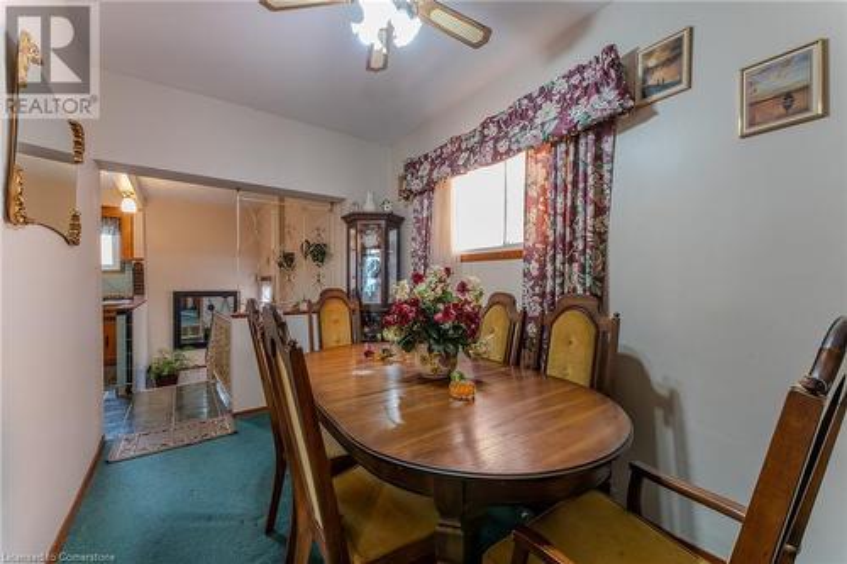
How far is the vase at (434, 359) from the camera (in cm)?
165.7
